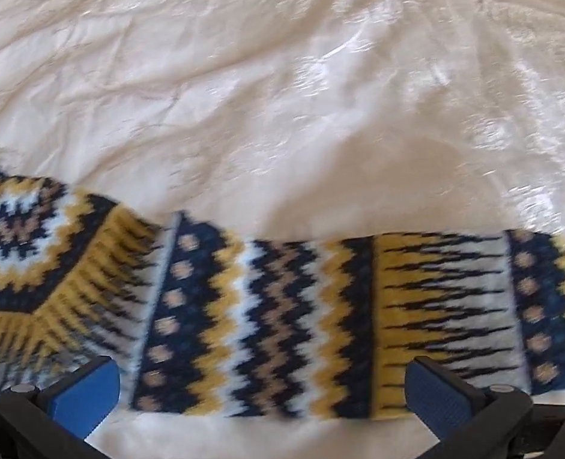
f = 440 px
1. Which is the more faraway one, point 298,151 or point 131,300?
The more distant is point 298,151.
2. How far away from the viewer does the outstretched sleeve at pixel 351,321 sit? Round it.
25 cm from the camera.
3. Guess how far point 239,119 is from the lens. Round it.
About 36 cm.
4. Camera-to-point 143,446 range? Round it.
About 24 cm.
